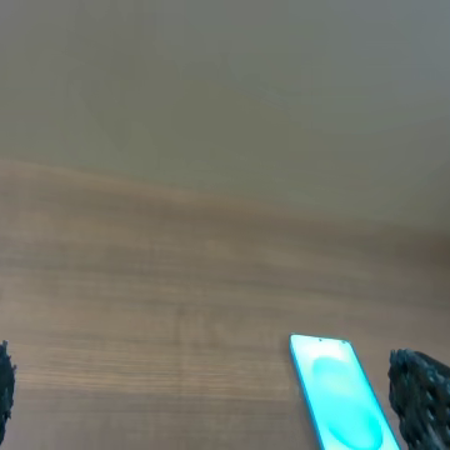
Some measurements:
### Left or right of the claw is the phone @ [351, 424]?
Right

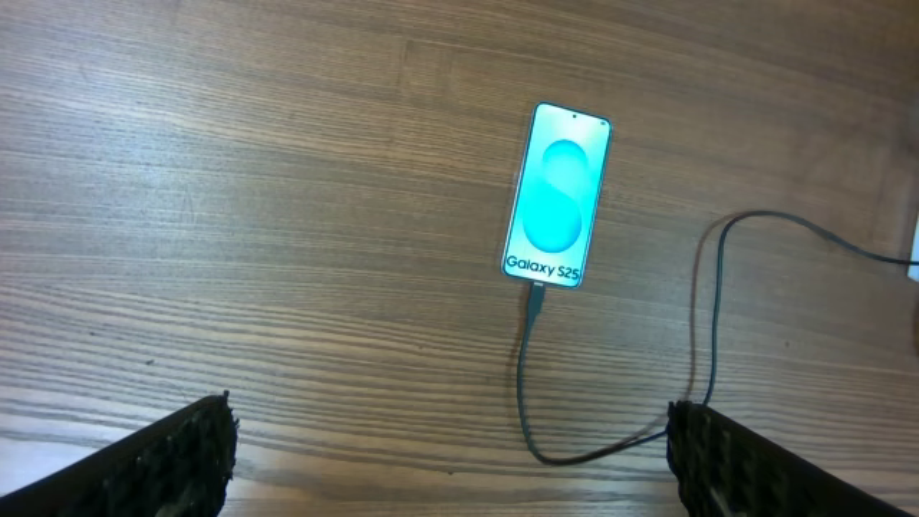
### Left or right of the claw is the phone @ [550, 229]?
Right

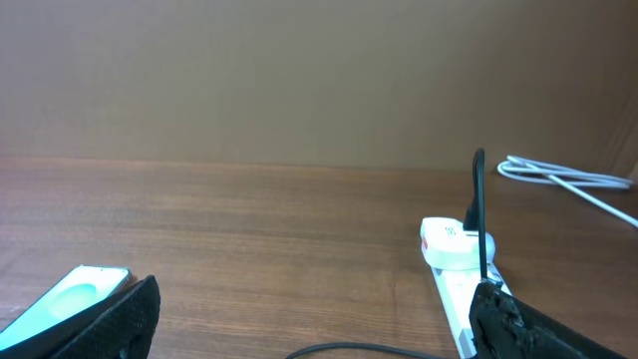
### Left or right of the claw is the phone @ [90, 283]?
Left

